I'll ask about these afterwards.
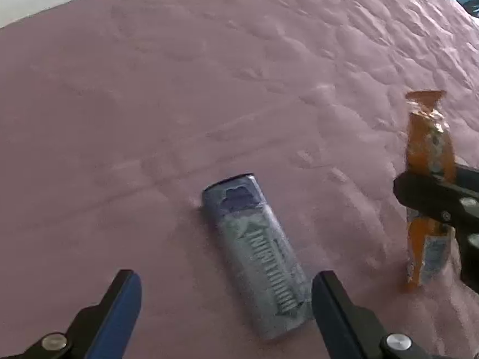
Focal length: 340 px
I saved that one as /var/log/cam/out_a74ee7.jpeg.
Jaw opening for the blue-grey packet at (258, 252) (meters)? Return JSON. {"value_m": 0.031}
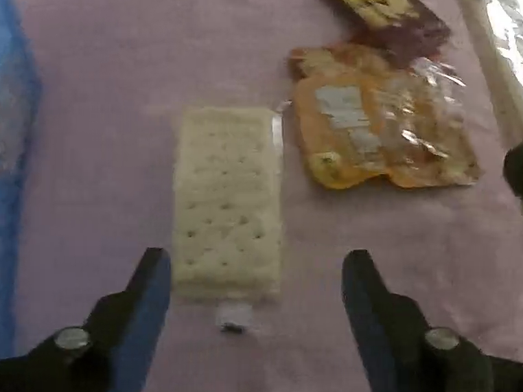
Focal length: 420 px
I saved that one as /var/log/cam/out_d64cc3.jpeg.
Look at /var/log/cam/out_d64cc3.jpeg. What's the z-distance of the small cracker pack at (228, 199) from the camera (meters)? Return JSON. {"value_m": 0.157}
